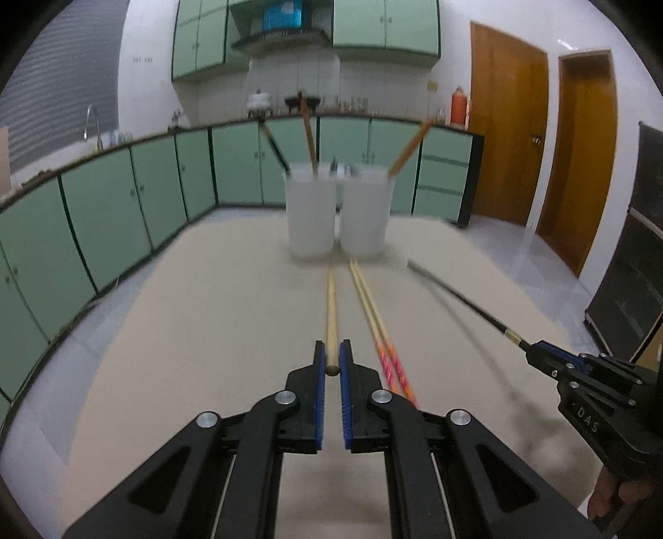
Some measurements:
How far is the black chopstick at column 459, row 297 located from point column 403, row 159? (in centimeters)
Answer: 18.5 cm.
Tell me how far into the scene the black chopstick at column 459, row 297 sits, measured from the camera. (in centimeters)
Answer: 28.2 cm.
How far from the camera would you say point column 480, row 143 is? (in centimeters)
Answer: 135.5 cm.
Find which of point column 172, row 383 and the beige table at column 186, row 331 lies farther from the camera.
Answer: The beige table at column 186, row 331.
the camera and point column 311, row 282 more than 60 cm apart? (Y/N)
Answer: N.
